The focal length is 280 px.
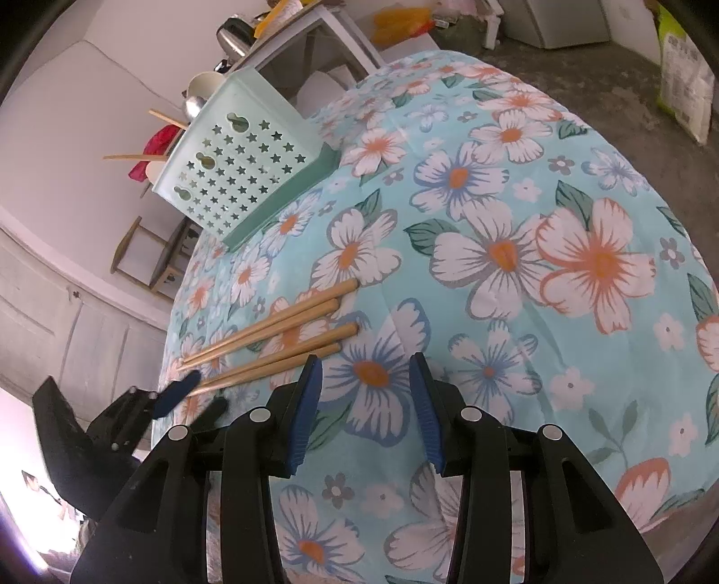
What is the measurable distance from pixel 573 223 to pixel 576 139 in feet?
0.249

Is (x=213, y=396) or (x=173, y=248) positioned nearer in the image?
(x=213, y=396)

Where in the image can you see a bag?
(683, 76)

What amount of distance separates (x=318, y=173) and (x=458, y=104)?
0.485 ft

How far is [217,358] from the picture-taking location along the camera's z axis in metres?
0.220

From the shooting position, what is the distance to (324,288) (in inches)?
6.70

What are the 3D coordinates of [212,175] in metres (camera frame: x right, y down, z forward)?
(-0.161, -0.125, 0.236)

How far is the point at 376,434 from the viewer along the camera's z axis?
0.111 meters

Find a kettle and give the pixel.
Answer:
(234, 33)

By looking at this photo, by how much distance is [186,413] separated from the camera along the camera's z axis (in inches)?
8.16

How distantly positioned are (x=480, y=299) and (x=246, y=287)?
197mm

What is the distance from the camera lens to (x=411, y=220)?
0.517ft

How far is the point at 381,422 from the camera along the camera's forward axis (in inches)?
4.46

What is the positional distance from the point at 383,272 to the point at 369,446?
0.296 ft

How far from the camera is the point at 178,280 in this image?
1.431 m

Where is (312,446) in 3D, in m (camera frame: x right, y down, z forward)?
(-0.028, 0.077, 0.125)

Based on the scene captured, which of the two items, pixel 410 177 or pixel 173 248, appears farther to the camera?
pixel 173 248

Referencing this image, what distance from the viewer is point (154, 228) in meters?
1.385

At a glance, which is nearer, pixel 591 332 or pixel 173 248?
pixel 591 332
